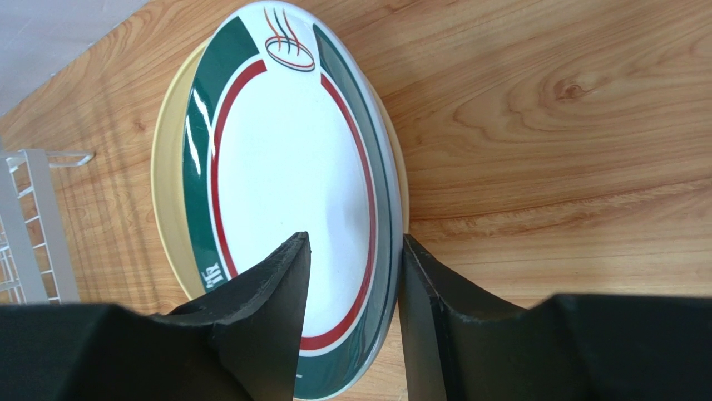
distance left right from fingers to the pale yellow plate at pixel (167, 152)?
left 121 millimeters
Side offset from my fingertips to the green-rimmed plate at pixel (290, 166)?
left 33 millimeters
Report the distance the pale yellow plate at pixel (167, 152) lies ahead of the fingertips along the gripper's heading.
approx. 91 millimeters
